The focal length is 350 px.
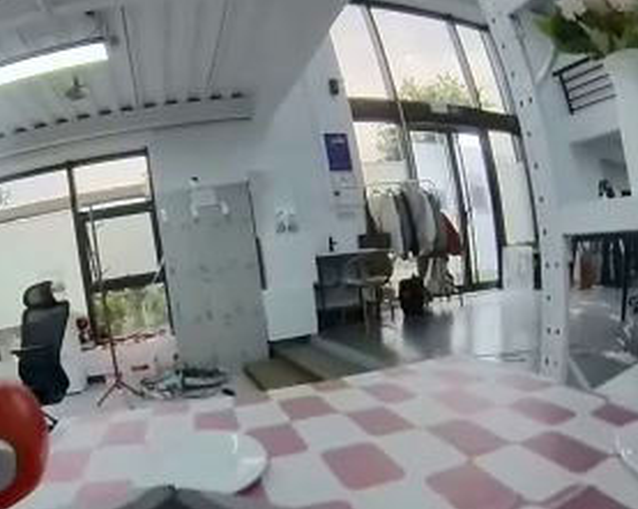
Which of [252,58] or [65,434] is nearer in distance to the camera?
[65,434]

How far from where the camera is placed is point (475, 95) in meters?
5.609

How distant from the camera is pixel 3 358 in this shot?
8.409ft

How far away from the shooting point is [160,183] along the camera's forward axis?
10.931 ft

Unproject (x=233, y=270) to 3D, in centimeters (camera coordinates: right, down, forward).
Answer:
(-76.5, 13.7, 315.6)

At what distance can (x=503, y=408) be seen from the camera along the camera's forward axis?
1.506ft

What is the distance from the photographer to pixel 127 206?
10.982 ft

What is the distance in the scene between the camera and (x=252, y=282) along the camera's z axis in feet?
10.553

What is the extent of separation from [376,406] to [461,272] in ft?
16.598

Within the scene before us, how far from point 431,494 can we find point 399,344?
2.548 metres

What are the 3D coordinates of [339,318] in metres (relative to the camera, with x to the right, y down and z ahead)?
(0.232, 0.665, 3.739)

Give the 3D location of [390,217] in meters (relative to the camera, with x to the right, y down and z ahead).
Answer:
(0.834, -0.431, 4.326)

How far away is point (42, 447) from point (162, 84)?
139.47 inches

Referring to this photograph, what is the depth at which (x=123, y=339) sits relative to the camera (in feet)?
9.790

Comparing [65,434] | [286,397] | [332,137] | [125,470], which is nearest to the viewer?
[125,470]

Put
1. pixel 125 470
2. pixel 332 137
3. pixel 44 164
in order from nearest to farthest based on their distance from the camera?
1. pixel 125 470
2. pixel 44 164
3. pixel 332 137

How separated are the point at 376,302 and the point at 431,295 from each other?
0.930 metres

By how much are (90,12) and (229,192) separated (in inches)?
73.03

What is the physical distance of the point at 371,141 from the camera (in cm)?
478.0

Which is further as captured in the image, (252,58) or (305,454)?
(252,58)

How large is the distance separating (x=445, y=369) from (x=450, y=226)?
429.3 cm

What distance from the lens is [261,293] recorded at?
10.640 ft

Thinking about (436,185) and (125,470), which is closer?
(125,470)
